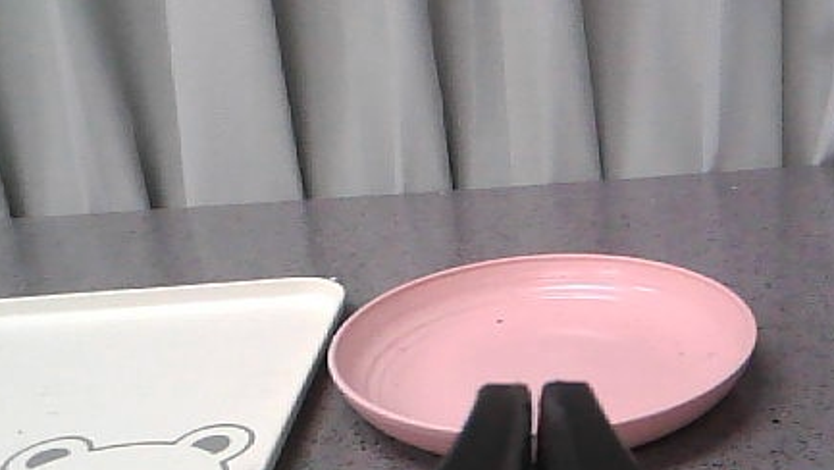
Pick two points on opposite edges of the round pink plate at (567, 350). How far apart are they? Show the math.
Physical span ≈ 19.4 cm
Edge pixels: (330, 358), (753, 345)
Apparent span = √((753 − 330)² + (358 − 345)²) = 423 px
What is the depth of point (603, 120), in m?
0.83
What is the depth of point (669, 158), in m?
0.83
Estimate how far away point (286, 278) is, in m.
0.58
